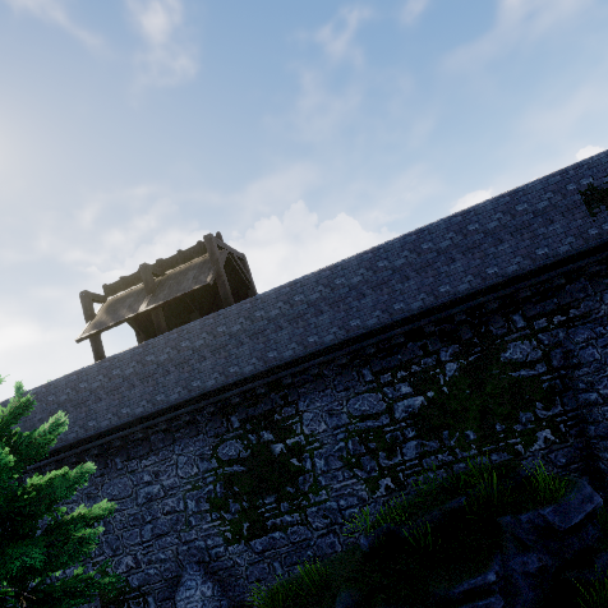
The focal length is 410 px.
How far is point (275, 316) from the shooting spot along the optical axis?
46.1 ft

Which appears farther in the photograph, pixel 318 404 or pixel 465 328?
pixel 318 404

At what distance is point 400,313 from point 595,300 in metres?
5.75

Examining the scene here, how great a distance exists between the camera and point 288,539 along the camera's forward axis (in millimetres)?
13193

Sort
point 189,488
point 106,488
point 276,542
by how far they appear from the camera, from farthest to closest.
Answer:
point 106,488
point 189,488
point 276,542

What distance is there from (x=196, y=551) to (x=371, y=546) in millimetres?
8340

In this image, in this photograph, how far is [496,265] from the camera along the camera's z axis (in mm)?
12096

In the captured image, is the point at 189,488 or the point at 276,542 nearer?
the point at 276,542

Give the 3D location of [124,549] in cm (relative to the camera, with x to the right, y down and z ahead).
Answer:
(-652, 901, 1495)

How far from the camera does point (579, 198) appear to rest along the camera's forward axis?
11.7 metres

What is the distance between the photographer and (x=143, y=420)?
15.1m

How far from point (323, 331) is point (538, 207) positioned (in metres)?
7.59

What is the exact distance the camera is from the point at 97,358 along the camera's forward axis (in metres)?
17.0

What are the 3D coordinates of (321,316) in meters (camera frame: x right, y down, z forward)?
(0.60, 0.44, 13.55)

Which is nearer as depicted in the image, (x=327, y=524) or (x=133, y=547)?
(x=327, y=524)

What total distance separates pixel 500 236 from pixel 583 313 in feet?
11.0

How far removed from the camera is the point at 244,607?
523 inches

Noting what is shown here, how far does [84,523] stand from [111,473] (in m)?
8.79

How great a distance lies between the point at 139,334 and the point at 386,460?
1313cm

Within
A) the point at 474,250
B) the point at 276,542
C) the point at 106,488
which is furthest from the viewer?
the point at 106,488

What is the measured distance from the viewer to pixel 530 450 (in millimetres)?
11407

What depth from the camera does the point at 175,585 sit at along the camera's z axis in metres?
14.1

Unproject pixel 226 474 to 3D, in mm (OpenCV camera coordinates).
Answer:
(-2679, 6000, 14212)
